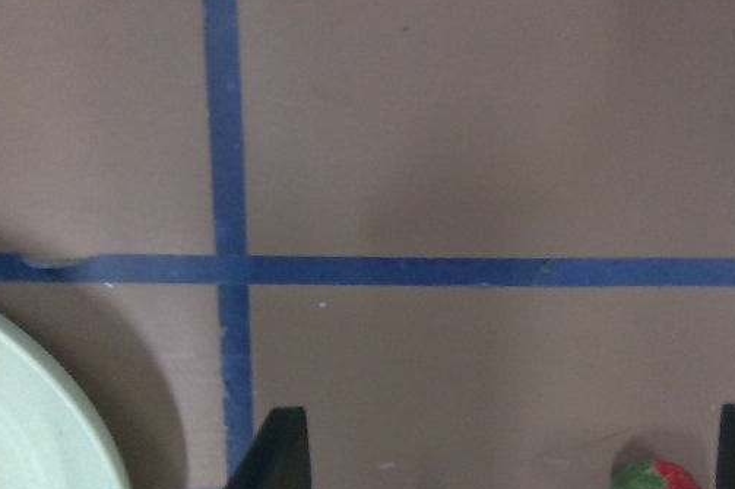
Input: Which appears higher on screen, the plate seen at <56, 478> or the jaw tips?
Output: the jaw tips
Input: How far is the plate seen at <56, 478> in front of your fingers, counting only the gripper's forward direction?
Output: 5.2 centimetres
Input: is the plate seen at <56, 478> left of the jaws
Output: yes
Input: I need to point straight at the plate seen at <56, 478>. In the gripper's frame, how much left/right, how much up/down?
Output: left 14.5 centimetres, down 4.5 centimetres
